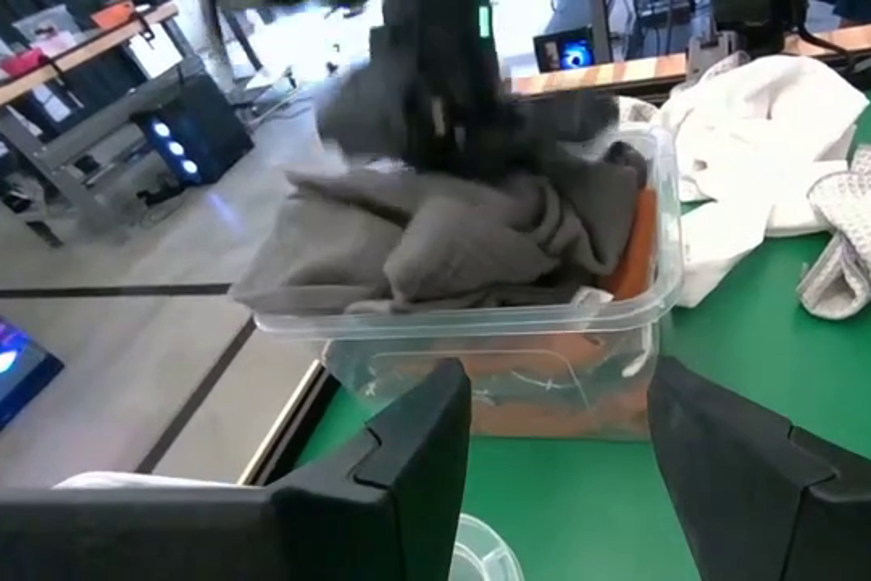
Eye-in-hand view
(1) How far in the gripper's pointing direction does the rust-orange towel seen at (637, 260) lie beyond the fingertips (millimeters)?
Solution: 192 millimeters
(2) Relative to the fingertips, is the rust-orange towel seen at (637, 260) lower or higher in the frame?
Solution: Higher
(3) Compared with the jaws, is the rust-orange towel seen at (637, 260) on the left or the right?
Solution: Right
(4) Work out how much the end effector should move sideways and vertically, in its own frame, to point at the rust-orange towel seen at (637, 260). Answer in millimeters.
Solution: Right by 62 millimeters, down by 28 millimeters
